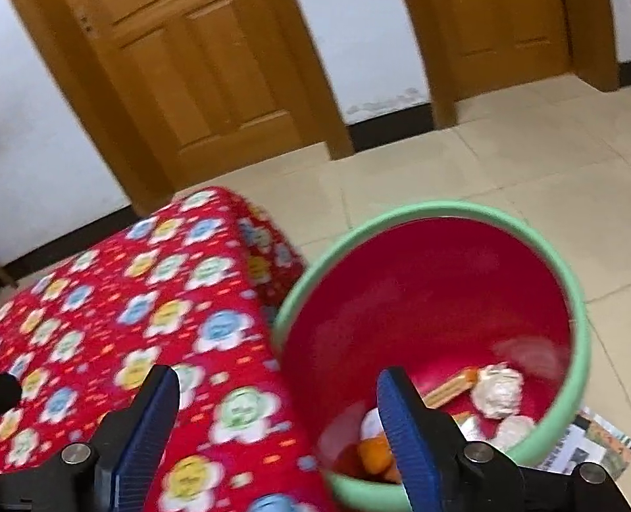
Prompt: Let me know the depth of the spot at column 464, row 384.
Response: The distance between the lens and the spot at column 464, row 384 is 42.5 cm.

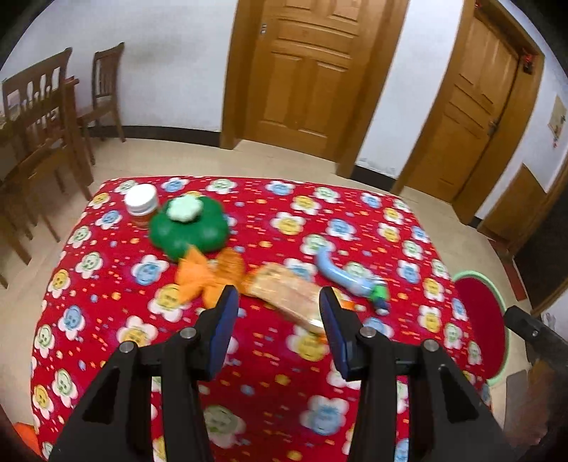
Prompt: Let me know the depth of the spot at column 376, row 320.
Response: The distance between the lens and the spot at column 376, row 320 is 20.5 cm.

